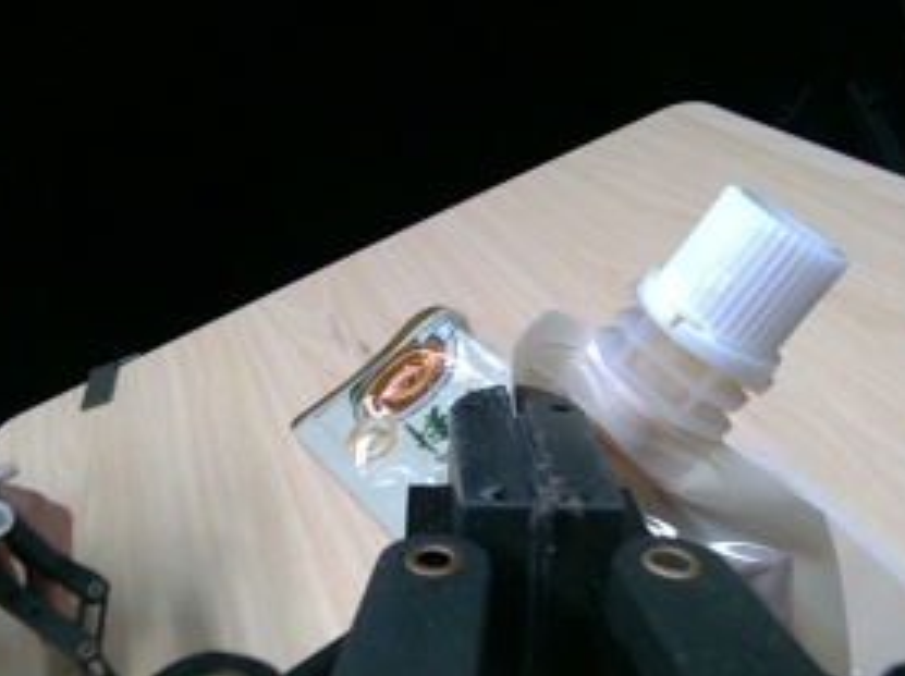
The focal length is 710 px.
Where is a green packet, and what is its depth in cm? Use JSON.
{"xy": [377, 429], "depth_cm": 38.4}
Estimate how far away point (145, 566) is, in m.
0.368
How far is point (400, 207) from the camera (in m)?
1.008
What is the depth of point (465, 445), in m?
0.090
